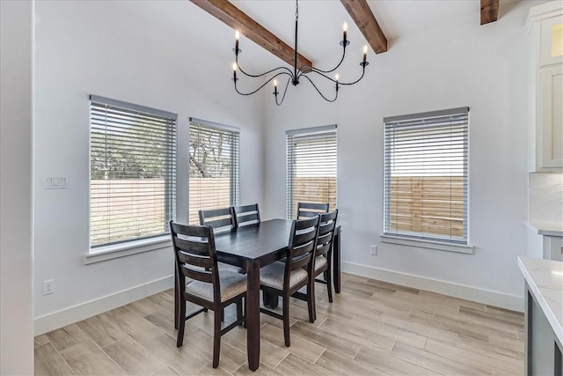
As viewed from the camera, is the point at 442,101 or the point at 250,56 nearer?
the point at 442,101

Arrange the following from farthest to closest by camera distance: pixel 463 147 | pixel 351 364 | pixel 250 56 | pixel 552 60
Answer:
pixel 250 56 → pixel 463 147 → pixel 552 60 → pixel 351 364

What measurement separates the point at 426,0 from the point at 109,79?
10.4ft

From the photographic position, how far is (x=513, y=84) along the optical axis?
2666 mm

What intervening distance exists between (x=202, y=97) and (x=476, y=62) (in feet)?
10.3

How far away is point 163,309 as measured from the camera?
2697mm

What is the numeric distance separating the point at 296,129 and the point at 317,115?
370mm

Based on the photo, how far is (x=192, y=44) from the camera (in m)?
3.39

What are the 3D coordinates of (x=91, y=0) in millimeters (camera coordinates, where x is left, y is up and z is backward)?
(1747, 1726, -2516)

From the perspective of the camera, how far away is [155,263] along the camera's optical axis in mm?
3059

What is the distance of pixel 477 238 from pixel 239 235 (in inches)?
97.6

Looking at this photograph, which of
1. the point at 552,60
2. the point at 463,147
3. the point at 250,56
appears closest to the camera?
the point at 552,60

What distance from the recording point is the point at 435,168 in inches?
122

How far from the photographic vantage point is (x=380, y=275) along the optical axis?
3436 millimetres

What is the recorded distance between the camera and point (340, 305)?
109 inches

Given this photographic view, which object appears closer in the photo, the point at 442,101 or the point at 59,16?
the point at 59,16

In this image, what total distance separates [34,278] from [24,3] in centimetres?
206

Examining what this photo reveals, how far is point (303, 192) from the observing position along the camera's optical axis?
4.16m

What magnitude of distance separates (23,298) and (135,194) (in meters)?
1.82

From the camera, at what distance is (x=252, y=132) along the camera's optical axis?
14.2 feet

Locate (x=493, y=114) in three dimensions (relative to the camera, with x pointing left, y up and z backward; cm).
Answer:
(-215, 74, -276)

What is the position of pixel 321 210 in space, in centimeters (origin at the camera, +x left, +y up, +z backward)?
(-52, -30, -355)

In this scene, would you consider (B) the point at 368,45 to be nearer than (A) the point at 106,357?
No
